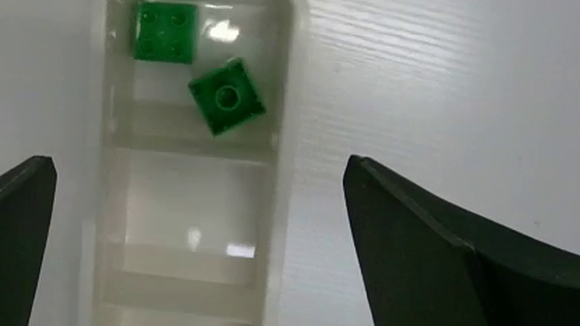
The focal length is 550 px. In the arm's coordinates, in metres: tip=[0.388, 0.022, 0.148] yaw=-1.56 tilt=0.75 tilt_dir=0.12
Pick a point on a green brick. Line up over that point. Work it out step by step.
Green brick: at (225, 94)
Where the gripper would land: (228, 97)
Gap right in the image ≈ -0.002 m
Gap up in the image ≈ 0.002 m
Image right, in the arm's axes = (cos(yaw), sin(yaw)) = (cos(-1.56), sin(-1.56)) = (0.011, -1.000)
Image up, in the arm's axes = (-sin(yaw), cos(yaw)) = (1.000, 0.011)
Move = gap right × image right + gap up × image up = -0.002 × (0.011, -1.000) + 0.002 × (1.000, 0.011) = (0.002, 0.002) m
Goal = tip + move = (0.388, 0.022) + (0.002, 0.002) = (0.390, 0.024) m
Length of the move = √(0.002² + 0.002²) = 0.003 m
Lined up before the move (within 0.02 m)? 0.003 < 0.02, so yes
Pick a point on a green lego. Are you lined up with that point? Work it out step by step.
Green lego: at (163, 29)
Where the gripper would land: (228, 97)
Gap right in the image ≈ -0.034 m
Gap up in the image ≈ 0.035 m
Image right, in the arm's axes = (cos(yaw), sin(yaw)) = (cos(-1.56), sin(-1.56)) = (0.011, -1.000)
Image up, in the arm's axes = (-sin(yaw), cos(yaw)) = (1.000, 0.011)
Move = gap right × image right + gap up × image up = -0.034 × (0.011, -1.000) + 0.035 × (1.000, 0.011) = (0.035, 0.034) m
Goal = tip + move = (0.388, 0.022) + (0.035, 0.034) = (0.423, 0.056) m
Length of the move = √(0.035² + 0.034²) = 0.049 m
Lined up (within 0.02 m)? 0.049 ≥ 0.02, so no
